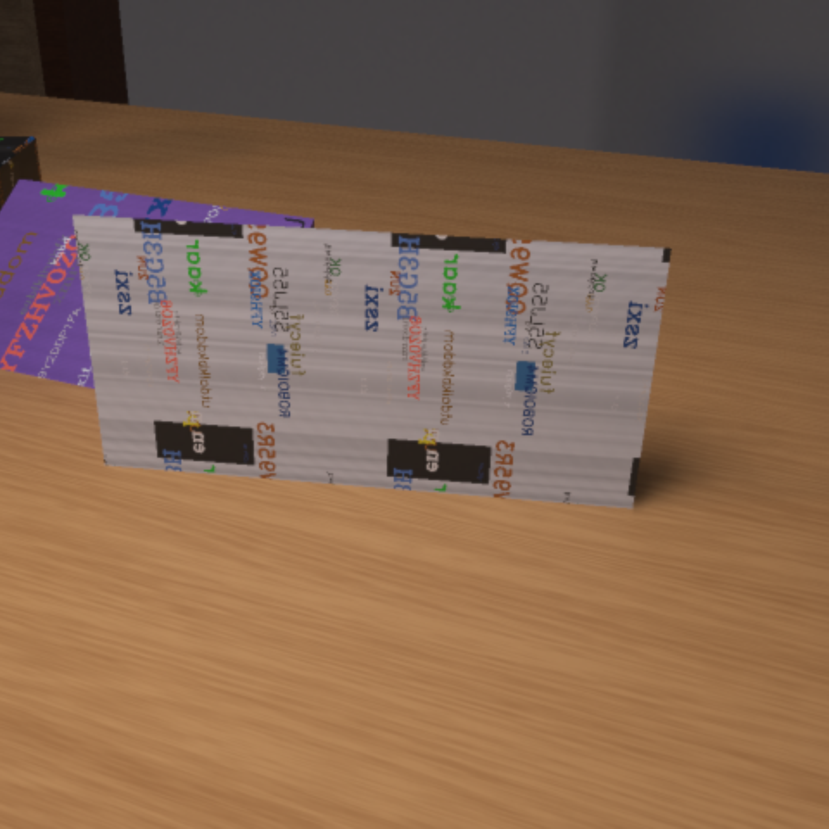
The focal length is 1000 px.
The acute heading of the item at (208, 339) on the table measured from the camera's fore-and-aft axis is 85°.
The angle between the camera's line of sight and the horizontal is 27°.
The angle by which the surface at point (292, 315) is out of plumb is 0°.
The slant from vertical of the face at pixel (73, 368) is 53°.
